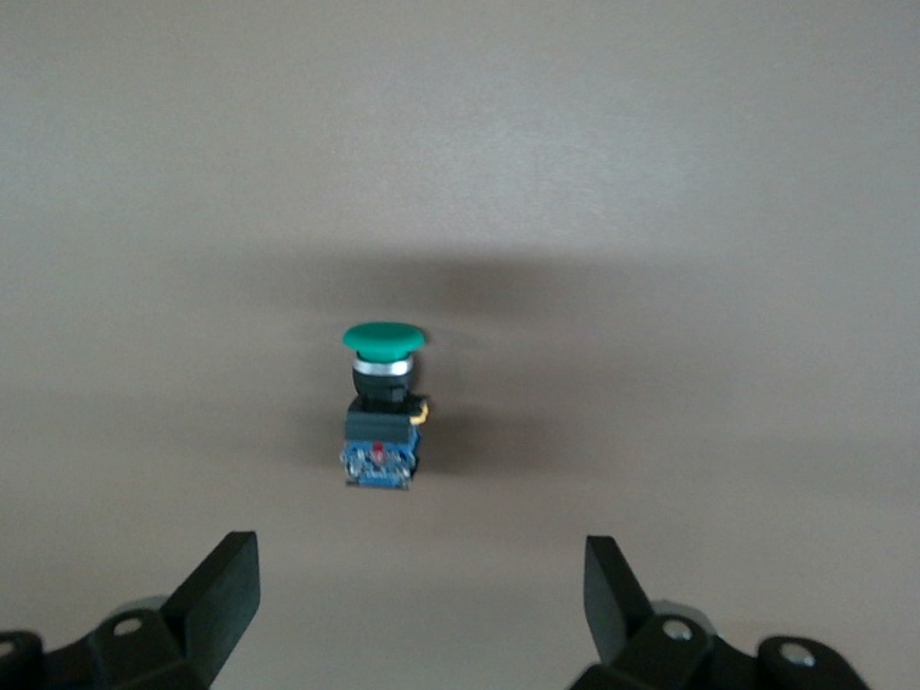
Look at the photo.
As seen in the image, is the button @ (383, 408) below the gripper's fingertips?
no
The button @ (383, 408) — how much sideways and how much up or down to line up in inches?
left: 1.0, then up: 0.7
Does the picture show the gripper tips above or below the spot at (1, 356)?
below
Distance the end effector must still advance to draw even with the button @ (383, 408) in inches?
4.1
